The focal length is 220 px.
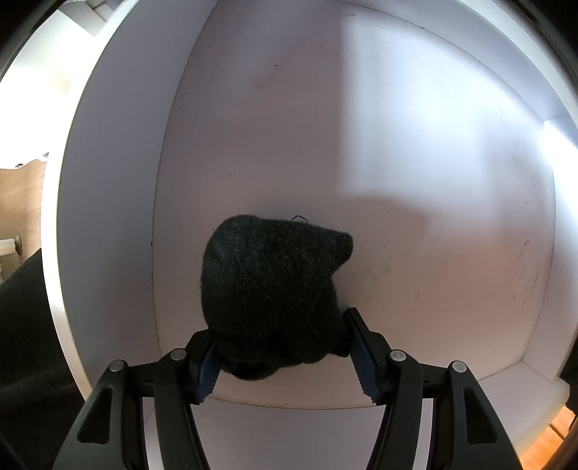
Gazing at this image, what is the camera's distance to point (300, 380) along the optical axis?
0.416ft

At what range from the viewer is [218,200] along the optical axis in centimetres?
11.3

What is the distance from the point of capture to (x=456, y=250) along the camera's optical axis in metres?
0.11

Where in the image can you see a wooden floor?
[22,203]

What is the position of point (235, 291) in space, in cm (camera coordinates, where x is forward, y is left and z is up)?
(7.7, 1.9, -1.5)

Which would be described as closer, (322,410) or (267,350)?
(267,350)

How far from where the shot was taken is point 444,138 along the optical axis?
98 mm

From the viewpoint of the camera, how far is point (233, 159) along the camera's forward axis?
0.11 meters

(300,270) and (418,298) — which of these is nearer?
(300,270)

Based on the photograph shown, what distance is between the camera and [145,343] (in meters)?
0.12

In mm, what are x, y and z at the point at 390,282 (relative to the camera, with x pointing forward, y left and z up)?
(115, -58, -19)

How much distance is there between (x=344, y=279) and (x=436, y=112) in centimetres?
11.9

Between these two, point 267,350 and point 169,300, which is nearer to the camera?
point 267,350

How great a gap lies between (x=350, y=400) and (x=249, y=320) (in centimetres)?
11.5

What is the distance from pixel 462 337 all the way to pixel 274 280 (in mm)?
154

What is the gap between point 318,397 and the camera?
0.13 meters

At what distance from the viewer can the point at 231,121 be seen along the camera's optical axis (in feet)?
0.34

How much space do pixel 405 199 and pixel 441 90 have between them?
0.286 ft
